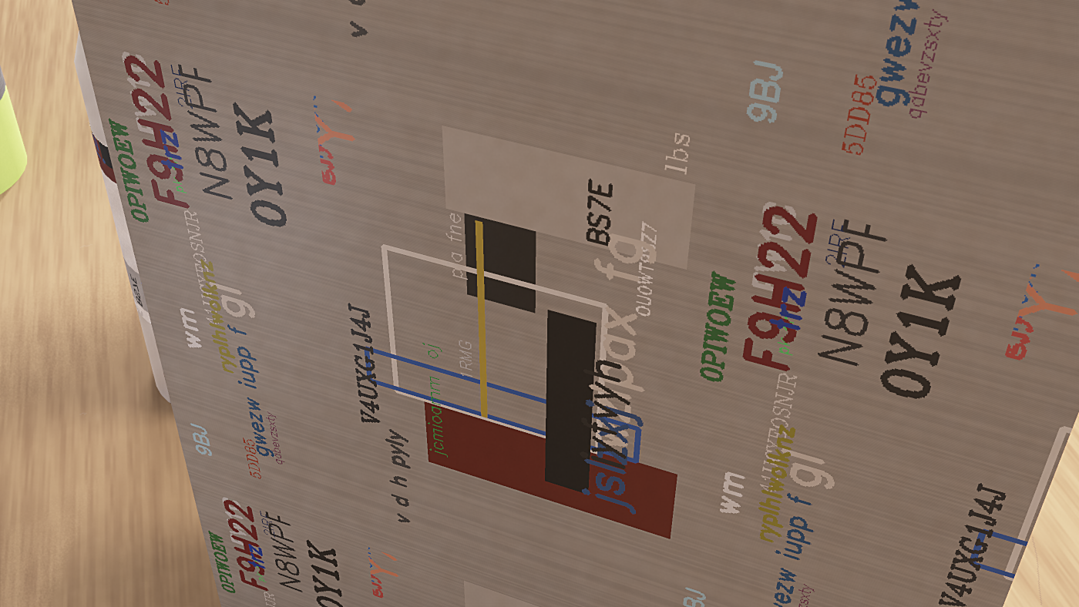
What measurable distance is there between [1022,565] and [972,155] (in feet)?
0.878

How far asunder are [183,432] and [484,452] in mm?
93

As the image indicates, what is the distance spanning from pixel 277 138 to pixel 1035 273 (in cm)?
14.6

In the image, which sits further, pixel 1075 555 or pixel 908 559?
pixel 1075 555

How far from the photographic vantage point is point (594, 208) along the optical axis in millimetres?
235

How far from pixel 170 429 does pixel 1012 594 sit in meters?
0.302

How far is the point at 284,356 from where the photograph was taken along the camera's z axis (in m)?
0.298

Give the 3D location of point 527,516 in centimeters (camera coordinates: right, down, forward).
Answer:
(-0.3, 5.0, 29.8)

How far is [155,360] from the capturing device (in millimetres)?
470

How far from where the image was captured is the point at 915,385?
0.230 m

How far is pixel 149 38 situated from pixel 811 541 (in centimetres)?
17.1

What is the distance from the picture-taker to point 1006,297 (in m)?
0.212

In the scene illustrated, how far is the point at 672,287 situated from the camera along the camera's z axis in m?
0.239

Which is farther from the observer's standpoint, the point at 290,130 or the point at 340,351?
the point at 340,351

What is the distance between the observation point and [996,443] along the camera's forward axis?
0.231 metres

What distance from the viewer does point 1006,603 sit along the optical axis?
411 mm

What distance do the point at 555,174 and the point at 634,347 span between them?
0.134ft

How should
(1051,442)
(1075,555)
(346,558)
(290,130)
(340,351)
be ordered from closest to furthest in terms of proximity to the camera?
(1051,442) < (290,130) < (340,351) < (346,558) < (1075,555)

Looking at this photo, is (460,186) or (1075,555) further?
(1075,555)

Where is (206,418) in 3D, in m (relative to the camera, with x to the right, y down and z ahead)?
(-0.086, 0.030, 0.326)

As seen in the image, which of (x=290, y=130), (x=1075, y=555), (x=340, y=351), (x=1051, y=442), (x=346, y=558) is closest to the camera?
(x=1051, y=442)

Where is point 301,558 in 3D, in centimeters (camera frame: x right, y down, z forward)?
(-6.6, 7.0, 34.8)

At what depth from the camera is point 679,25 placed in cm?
20.6
